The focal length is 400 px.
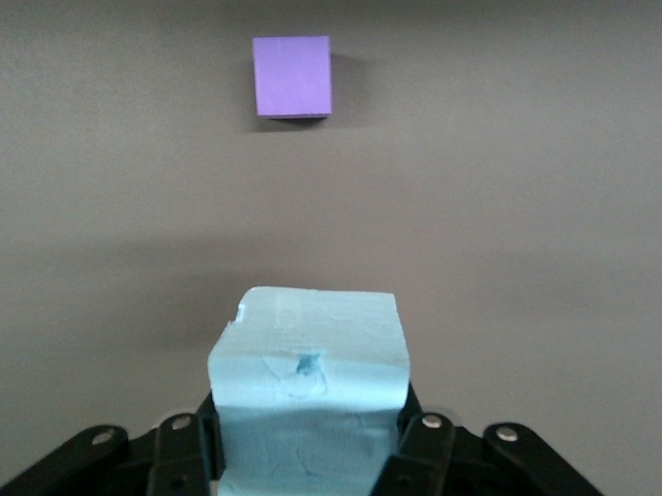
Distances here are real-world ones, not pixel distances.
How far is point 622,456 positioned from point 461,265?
0.350 metres

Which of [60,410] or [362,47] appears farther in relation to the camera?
[60,410]

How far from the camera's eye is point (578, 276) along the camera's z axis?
44.8cm

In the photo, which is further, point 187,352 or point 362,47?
point 187,352

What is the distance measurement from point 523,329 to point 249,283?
1.038 ft

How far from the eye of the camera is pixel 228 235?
0.416m

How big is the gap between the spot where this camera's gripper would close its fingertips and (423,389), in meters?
0.347

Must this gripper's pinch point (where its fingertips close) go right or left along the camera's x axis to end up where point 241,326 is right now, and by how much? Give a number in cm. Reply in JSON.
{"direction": "left", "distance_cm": 2.3}

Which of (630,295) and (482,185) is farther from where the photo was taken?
(630,295)

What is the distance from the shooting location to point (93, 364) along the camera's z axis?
17.47 inches

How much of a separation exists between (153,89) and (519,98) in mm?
358

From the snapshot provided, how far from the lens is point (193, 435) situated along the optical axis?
4.36 inches

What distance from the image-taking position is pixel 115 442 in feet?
0.354

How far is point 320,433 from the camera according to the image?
0.132 metres

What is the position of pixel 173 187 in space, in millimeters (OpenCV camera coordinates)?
(-161, -62, 401)

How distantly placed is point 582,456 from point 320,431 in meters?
0.540

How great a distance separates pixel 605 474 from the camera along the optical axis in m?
0.519

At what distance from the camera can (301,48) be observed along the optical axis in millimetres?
322

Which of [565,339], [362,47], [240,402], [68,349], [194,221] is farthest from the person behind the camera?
[565,339]

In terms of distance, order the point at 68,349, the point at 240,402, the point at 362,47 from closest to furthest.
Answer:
the point at 240,402 → the point at 362,47 → the point at 68,349

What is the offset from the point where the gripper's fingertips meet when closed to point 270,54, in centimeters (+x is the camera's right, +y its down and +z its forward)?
(-4.0, -21.8, 15.8)

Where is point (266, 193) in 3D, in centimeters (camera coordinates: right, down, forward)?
(-6.8, -5.7, 40.8)

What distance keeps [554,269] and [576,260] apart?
0.026 metres

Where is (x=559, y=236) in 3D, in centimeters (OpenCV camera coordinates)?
(24.6, -1.5, 43.5)

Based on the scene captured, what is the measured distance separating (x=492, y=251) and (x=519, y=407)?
8.10 inches

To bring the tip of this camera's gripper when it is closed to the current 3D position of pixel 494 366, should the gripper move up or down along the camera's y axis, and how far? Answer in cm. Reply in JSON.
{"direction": "down", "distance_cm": 7.8}

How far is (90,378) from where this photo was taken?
1.469 feet
